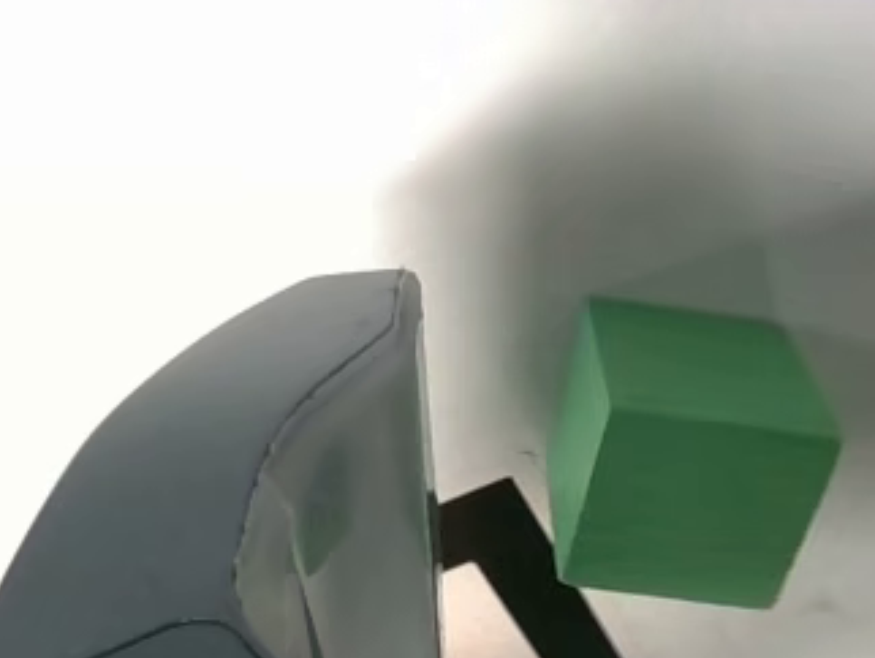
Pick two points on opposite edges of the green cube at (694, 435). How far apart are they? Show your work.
True size ≈ 5.3 cm
Opposite edges: (672, 597), (712, 315)
Size in the image = √((712 − 672)² + (597 − 315)²) = 285 px
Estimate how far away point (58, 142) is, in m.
0.192
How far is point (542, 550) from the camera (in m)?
0.239
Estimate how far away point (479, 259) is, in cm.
20.1
